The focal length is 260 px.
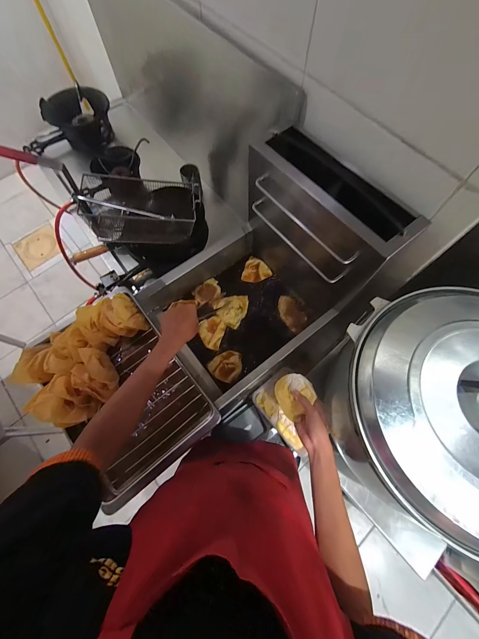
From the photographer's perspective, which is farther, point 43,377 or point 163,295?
point 163,295

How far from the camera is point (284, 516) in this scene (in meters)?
0.370

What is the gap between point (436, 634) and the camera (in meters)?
1.025

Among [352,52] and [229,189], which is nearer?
[352,52]

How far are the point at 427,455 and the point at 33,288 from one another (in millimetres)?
2042

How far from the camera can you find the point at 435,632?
40.32 inches

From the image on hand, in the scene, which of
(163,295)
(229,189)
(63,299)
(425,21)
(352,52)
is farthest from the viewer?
(63,299)

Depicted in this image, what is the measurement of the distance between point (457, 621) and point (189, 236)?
1820mm

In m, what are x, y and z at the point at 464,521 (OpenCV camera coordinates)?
(0.355, 0.318, 0.403)

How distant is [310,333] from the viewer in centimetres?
67.2

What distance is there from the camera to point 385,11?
40.1 centimetres

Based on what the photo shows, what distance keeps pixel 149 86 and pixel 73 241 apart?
985 mm

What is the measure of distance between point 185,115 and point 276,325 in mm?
1329

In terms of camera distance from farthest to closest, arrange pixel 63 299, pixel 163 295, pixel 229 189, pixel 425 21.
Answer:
pixel 63 299, pixel 229 189, pixel 163 295, pixel 425 21

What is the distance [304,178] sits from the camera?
0.523 meters

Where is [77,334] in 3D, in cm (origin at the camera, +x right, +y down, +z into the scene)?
(-36.9, 3.5, 58.2)

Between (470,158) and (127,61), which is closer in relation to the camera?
(470,158)

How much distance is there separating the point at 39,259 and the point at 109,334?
1550 millimetres

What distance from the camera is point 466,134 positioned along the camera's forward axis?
394 millimetres

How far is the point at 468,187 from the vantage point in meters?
0.428

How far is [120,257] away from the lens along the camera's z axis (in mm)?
1029

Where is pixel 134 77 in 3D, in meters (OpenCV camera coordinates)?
(-0.519, -1.188, 1.257)

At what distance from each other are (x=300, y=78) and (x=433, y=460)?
799mm
